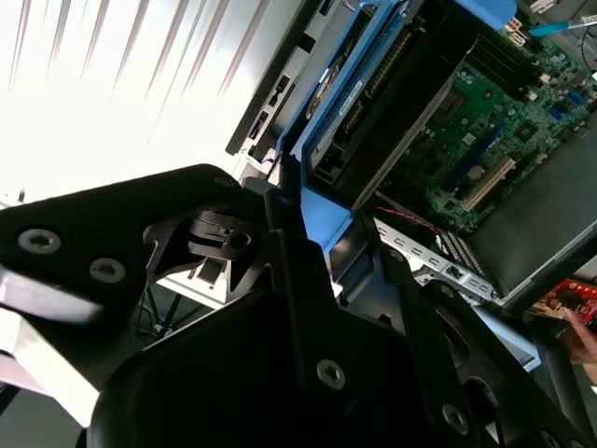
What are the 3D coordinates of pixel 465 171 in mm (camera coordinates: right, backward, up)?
(219, -478, 66)

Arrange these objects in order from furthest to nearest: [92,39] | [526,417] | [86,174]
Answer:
[86,174], [92,39], [526,417]

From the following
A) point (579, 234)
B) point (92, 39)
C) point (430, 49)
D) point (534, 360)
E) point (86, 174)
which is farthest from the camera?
point (534, 360)

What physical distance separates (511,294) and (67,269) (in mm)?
434

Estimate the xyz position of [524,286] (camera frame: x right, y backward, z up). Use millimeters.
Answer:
(242, -388, -68)

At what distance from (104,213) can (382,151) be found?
0.320 ft

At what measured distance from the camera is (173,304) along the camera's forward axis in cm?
142.8

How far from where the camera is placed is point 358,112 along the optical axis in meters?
0.134

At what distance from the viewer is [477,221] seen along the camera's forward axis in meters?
0.521

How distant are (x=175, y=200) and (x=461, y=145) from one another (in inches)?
17.95

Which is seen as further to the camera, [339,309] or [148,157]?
[148,157]

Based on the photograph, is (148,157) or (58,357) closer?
(58,357)

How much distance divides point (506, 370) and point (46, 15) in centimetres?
55.3

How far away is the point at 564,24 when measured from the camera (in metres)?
0.357

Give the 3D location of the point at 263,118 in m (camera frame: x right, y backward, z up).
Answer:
(-0.028, -0.309, 0.087)

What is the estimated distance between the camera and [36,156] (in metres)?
0.513

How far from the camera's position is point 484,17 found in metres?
0.115

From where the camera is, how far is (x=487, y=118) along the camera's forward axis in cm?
45.0

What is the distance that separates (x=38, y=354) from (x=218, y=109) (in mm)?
445

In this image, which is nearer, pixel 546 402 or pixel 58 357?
pixel 58 357

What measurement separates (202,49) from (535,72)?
15.30 inches

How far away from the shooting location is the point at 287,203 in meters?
0.117

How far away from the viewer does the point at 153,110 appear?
47.5cm
